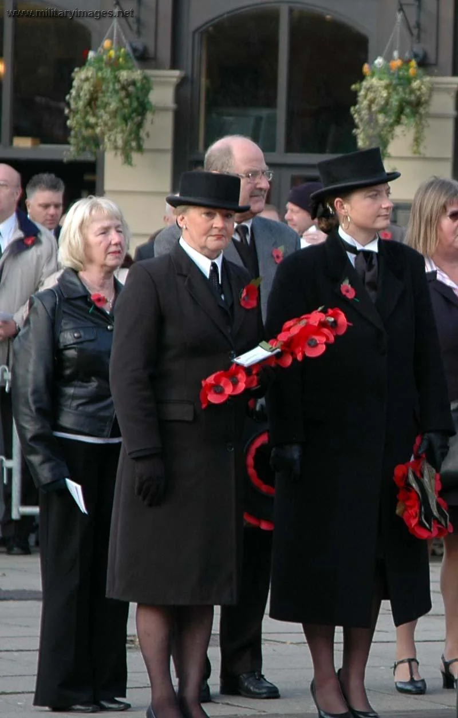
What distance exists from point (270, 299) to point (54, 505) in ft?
3.71

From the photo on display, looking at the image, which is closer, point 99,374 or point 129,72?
point 99,374

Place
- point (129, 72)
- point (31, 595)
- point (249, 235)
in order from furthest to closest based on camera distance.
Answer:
point (129, 72), point (31, 595), point (249, 235)

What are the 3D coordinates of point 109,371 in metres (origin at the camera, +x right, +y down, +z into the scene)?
(-0.42, 0.05, 11.18)

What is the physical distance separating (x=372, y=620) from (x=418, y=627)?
476cm

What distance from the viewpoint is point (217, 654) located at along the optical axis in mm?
14383

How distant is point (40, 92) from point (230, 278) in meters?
20.4

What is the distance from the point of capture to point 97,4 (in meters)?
31.2

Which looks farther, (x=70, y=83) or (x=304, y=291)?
(x=70, y=83)

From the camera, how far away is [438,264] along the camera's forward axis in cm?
1368

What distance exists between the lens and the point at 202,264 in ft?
36.6

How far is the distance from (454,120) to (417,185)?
0.79m

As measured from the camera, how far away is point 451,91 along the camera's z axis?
30266 mm

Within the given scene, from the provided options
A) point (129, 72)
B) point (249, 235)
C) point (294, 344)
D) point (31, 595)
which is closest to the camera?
point (294, 344)

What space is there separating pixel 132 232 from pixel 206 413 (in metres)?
20.4

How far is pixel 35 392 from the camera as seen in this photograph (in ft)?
38.7

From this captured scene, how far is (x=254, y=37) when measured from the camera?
103 feet

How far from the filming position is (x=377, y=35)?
30.7m

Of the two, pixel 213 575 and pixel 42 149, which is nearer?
pixel 213 575

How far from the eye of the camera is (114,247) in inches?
479

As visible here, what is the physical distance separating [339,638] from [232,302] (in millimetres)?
4404

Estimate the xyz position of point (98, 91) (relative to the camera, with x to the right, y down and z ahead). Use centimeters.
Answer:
(-123, -253, 2972)

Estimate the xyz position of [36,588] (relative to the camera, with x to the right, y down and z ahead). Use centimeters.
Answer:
(-107, 128, 1750)
